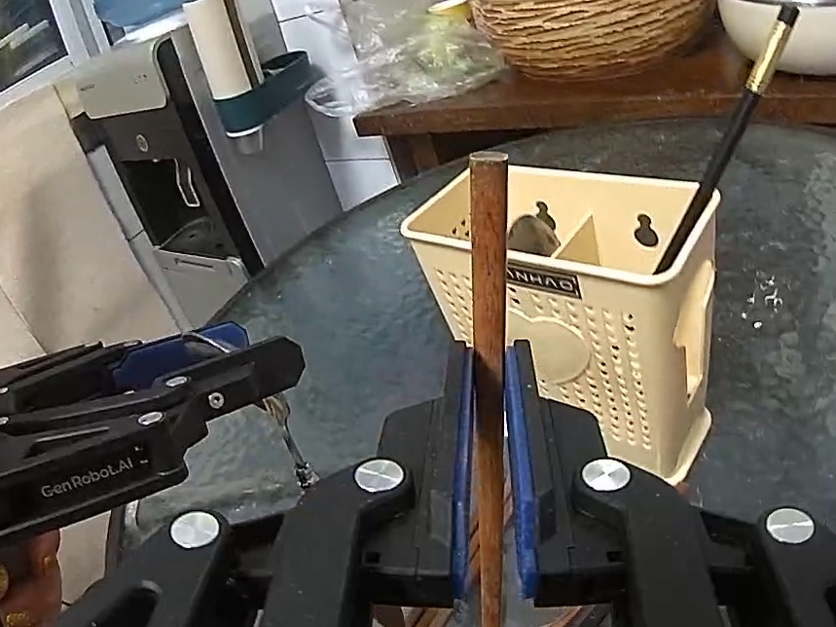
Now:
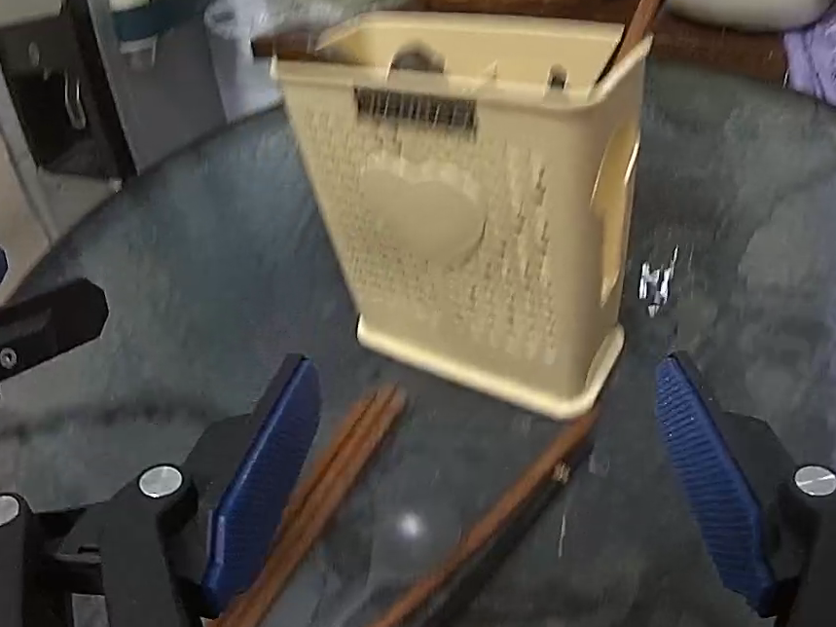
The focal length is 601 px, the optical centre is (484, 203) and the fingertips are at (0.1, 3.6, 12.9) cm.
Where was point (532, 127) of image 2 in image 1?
[624, 293]
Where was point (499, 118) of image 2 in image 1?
[597, 286]
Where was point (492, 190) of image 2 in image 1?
[595, 331]
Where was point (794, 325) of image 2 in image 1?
out of view
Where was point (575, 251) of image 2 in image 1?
[663, 374]
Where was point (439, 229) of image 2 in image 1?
[552, 357]
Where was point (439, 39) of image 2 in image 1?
[540, 188]
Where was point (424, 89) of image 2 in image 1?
[535, 262]
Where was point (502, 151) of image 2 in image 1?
[601, 307]
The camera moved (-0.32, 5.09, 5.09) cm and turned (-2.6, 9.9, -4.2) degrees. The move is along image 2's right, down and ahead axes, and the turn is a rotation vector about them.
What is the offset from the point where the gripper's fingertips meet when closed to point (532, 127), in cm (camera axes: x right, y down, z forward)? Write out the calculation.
Match in image 1: (624, 293)
Lens distortion: small
With the camera's turn undone = (624, 293) rotated by (2.6, -9.9, 4.2) degrees = (512, 269)
Disparity in y = 269 − 127 = 142 px
Pixels from centre = 269 − 203 = 66 px
Depth = (focal length × move down − pixels from centre × move ahead) / disparity = (601 × 5.09 − 66 × 5.09) / 142 = (3059.09 − 335.94) / 142 = 2723.15 / 142 = 19.2 cm
Right of the camera = (x − centre x) × depth / focal length = (532 − 484) × 19.2 / 601 = 1.5 cm
Down from the camera = (y − centre y) × depth / focal length = (127 − 203) × 19.2 / 601 = -2.4 cm
Offset = (right, down, depth) − fingertips = (1.5, -2.4, 19.2) − (0.1, 3.6, 12.9) = (1.4, -6.0, 6.3) cm
Between the fingers? no
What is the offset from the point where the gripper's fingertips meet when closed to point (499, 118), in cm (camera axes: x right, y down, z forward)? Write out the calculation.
Match in image 1: (597, 286)
Lens distortion: small
With the camera's turn undone = (597, 286) rotated by (2.6, -9.9, 4.2) degrees = (486, 261)
Disparity in y = 261 − 118 = 143 px
Pixels from centre = 261 − 203 = 58 px
Depth = (focal length × move down − pixels from centre × move ahead) / disparity = (601 × 5.09 − 58 × 5.09) / 143 = (3059.09 − 295.22) / 143 = 2763.87 / 143 = 19.3 cm
Right of the camera = (x − centre x) × depth / focal length = (499 − 484) × 19.3 / 601 = 0.5 cm
Down from the camera = (y − centre y) × depth / focal length = (118 − 203) × 19.3 / 601 = -2.7 cm
Offset = (right, down, depth) − fingertips = (0.5, -2.7, 19.3) − (0.1, 3.6, 12.9) = (0.4, -6.3, 6.4) cm
Between the fingers? no
